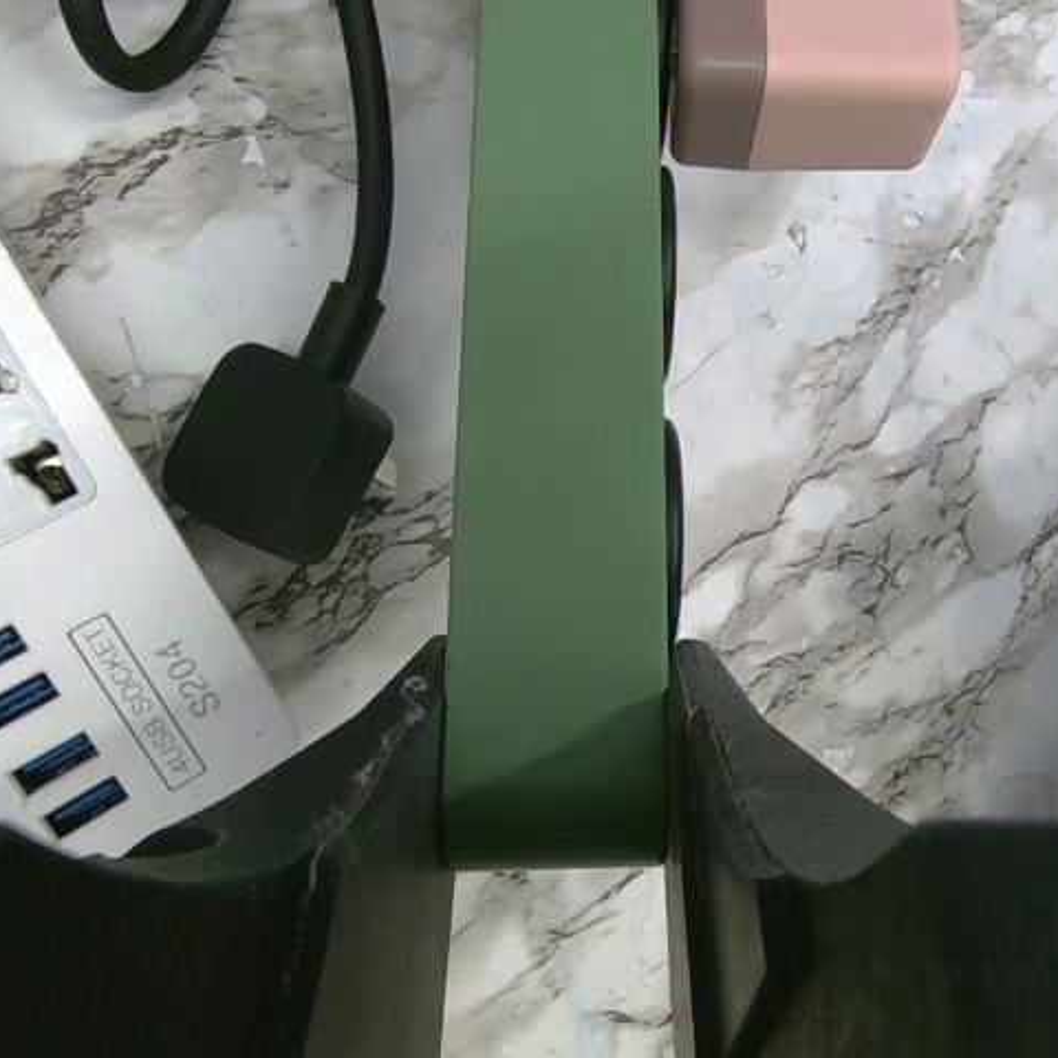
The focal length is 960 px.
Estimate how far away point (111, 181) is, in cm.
18.9
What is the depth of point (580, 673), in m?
0.121
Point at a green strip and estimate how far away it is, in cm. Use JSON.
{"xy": [558, 541], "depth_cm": 12.5}
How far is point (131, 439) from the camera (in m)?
0.192
